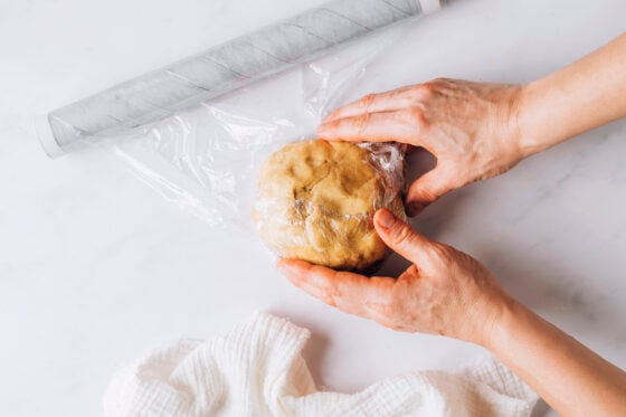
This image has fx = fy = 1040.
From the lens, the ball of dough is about 0.754 m away.
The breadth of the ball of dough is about 0.108 m.
